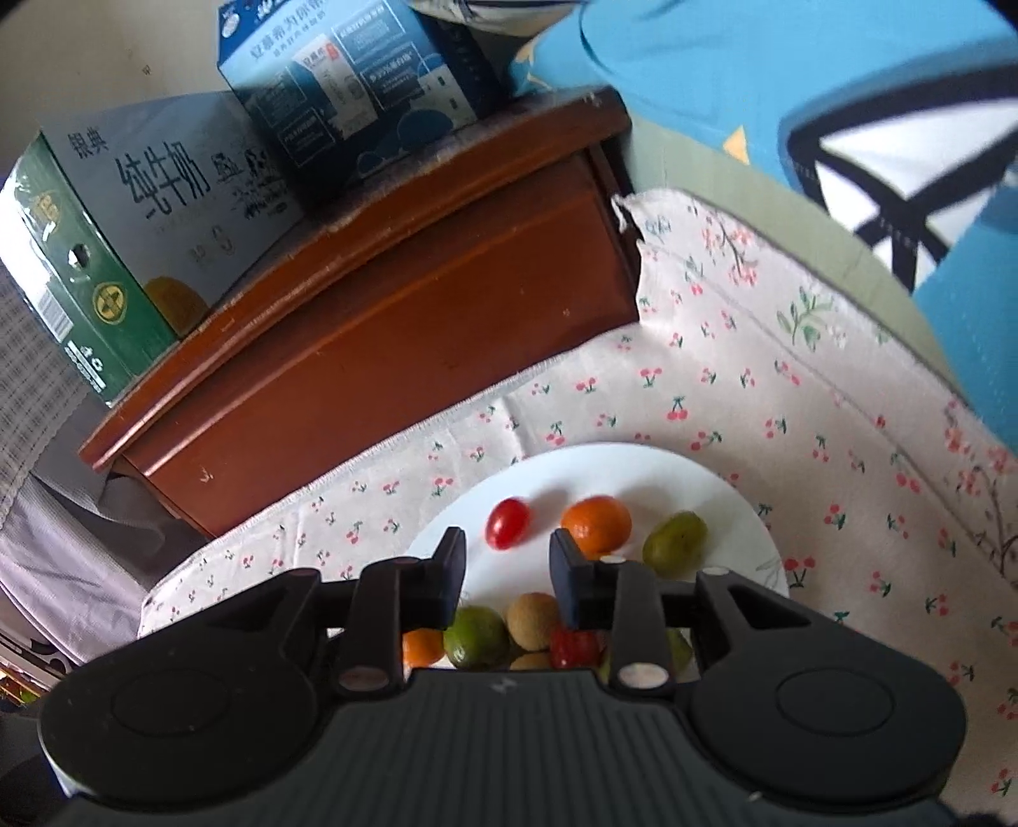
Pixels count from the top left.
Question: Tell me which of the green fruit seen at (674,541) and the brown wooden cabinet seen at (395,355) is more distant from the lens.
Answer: Farther: the brown wooden cabinet

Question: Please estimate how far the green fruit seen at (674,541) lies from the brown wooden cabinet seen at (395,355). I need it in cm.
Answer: They're about 21.8 cm apart.

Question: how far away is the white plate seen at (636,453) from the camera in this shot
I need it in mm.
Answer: The depth is 237 mm.

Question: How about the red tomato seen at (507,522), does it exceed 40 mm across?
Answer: no

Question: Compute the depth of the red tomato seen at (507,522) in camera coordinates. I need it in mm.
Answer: Approximately 238 mm.

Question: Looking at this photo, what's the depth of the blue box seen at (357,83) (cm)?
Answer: About 35.9 cm from the camera.

